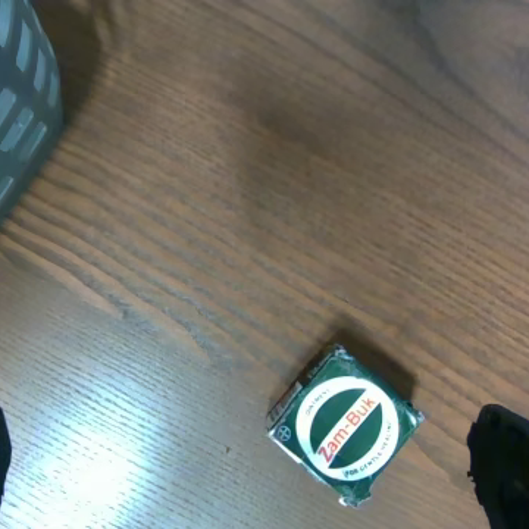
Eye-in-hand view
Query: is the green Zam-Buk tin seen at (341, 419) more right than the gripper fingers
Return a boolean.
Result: true
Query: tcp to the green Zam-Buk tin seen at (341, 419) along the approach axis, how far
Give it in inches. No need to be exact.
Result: 5
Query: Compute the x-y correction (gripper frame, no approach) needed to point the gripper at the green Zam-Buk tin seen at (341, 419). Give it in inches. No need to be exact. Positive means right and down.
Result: (2, 5)
